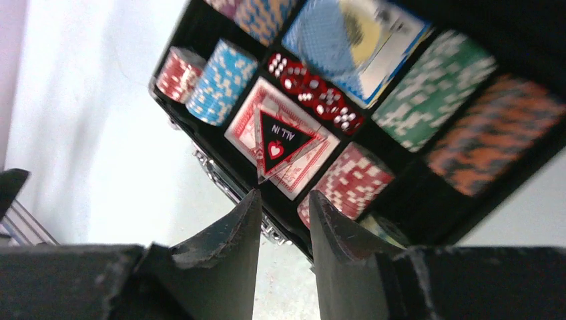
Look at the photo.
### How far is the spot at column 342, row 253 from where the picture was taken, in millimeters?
71

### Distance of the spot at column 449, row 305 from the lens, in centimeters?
3.1

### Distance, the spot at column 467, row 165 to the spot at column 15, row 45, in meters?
0.668

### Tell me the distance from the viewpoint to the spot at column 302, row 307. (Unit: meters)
0.275

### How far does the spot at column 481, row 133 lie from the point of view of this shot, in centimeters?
16.5

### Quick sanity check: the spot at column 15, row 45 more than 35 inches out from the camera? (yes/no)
No

